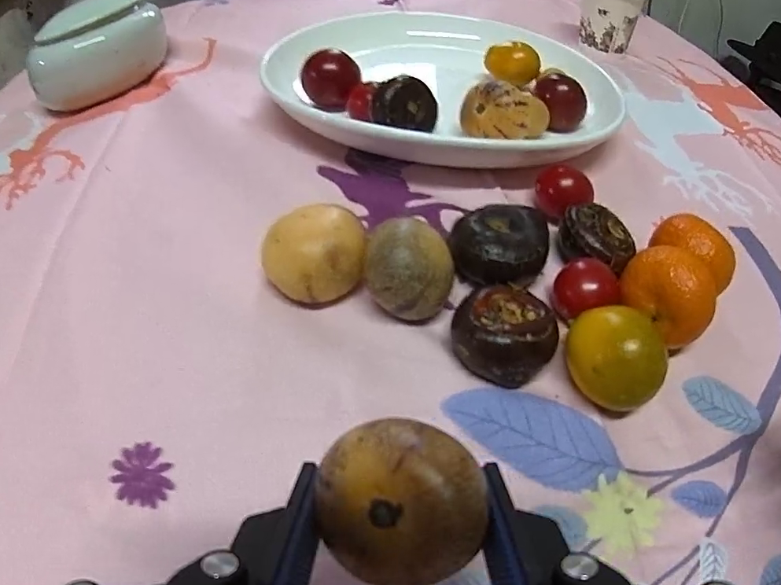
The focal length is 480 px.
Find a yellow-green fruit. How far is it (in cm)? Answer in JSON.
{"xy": [399, 491], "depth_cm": 9.7}
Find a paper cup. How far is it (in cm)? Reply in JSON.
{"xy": [609, 5], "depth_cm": 35.5}
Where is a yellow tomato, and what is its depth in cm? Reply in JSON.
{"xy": [513, 62], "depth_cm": 30.3}
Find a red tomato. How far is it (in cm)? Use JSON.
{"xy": [583, 285], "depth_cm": 19.0}
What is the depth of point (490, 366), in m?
0.176
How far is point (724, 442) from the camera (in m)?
0.171
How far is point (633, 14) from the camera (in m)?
0.359
